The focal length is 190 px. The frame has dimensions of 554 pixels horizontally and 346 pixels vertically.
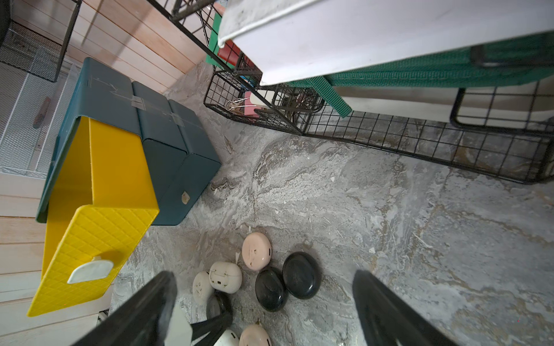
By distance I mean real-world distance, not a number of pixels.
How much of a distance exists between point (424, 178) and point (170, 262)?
0.505 metres

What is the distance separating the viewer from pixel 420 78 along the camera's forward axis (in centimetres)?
13.3

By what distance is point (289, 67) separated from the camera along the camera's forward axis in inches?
5.07

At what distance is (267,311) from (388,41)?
307 mm

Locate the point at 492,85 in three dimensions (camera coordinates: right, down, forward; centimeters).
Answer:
(13.0, -4.5, 11.1)

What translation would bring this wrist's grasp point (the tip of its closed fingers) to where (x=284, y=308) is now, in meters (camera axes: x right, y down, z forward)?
(0.024, 0.121, 0.163)

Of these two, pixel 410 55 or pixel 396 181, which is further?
pixel 396 181

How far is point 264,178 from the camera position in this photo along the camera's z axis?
32.8 cm

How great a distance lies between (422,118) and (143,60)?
0.799 metres

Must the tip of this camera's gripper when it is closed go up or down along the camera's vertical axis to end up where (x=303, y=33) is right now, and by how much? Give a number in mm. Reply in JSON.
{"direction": "up", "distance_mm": 117}

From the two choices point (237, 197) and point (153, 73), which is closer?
point (237, 197)

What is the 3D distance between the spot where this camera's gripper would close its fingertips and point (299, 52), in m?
0.118

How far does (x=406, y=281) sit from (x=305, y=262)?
101mm

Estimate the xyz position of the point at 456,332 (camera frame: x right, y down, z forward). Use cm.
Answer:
(15.8, 12.5, 16.0)

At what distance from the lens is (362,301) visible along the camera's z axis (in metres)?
0.089

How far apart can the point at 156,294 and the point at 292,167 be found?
23.9 centimetres

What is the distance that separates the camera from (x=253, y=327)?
0.270 meters

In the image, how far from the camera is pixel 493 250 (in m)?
0.157

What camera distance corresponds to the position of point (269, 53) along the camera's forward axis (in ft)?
0.400

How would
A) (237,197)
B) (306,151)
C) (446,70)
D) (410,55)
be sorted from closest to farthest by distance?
(410,55)
(446,70)
(306,151)
(237,197)

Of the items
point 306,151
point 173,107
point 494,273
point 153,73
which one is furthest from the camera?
point 153,73

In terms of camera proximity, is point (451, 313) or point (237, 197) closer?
point (451, 313)

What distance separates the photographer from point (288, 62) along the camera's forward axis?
125 mm

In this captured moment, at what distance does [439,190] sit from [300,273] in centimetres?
16.6

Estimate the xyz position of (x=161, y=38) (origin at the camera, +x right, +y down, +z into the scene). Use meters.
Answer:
(-0.307, -0.365, 0.571)

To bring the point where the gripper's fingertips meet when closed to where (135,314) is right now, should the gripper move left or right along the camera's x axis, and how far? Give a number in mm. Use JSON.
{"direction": "left", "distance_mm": 46}

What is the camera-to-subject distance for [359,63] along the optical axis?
105 mm
